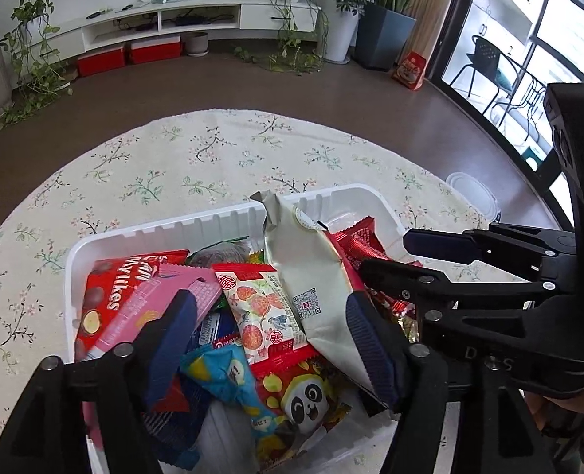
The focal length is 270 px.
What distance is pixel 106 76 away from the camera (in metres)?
1.218

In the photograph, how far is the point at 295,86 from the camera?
1386 millimetres

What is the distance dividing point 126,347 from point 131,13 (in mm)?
1818

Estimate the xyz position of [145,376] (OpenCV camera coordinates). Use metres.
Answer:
(-0.040, 0.040, 0.062)

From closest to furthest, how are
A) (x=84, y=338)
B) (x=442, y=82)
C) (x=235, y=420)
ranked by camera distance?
(x=84, y=338) < (x=235, y=420) < (x=442, y=82)

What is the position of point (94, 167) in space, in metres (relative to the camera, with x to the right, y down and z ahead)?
(-0.221, -0.077, 0.243)

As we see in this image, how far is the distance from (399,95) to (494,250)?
1.915 m

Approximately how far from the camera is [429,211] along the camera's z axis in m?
0.297

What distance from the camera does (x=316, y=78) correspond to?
1.501 m

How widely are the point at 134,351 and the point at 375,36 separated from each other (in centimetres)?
220.0

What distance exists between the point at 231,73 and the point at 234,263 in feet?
5.133

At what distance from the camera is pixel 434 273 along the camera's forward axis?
0.404 feet

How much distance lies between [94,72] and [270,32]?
1295mm

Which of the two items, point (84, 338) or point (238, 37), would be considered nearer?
point (84, 338)

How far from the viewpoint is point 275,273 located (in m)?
0.175

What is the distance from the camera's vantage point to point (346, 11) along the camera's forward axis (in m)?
1.342

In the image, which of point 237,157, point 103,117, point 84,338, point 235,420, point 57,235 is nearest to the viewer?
point 84,338

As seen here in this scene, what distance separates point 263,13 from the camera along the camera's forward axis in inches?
49.54

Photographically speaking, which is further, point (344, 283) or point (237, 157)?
point (237, 157)

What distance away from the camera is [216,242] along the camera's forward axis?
0.696 feet

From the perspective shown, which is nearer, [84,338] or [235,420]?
[84,338]

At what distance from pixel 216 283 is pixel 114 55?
1919 mm

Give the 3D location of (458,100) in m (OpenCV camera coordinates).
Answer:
(1.503, -1.171, 1.870)
